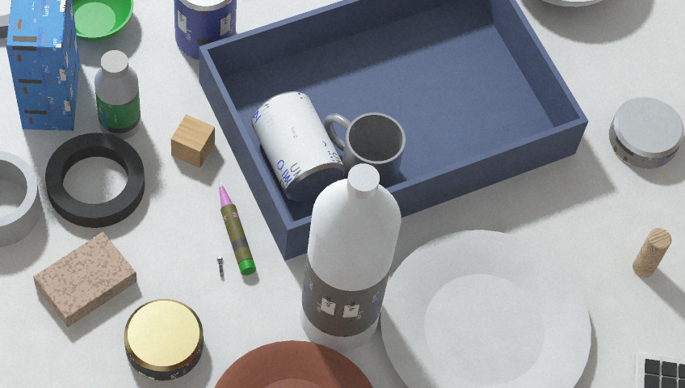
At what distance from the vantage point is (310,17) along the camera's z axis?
1.831 m

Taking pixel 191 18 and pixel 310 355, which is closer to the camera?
pixel 310 355

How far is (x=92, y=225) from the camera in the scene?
68.80 inches

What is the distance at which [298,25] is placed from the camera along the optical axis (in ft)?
6.018

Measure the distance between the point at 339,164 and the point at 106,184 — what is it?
273mm

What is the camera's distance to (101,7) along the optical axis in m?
1.897

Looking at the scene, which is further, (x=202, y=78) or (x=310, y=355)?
(x=202, y=78)

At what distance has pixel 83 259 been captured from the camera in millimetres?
1706

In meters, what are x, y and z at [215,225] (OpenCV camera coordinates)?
(-0.146, 0.036, 1.767)

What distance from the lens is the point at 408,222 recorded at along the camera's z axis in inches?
70.40

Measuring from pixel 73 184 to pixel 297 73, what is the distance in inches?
11.99

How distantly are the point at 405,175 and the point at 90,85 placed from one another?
393mm

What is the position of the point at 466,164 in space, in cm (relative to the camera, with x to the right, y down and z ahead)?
(14.0, -3.3, 174.5)

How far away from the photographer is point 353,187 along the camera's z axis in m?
1.448

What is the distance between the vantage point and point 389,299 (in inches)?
67.76

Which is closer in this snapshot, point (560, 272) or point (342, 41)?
point (560, 272)

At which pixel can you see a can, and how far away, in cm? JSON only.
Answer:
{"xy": [164, 339], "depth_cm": 165.6}

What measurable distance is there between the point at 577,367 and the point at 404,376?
0.632 ft

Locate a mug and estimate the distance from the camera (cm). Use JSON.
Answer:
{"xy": [370, 144], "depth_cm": 181.0}
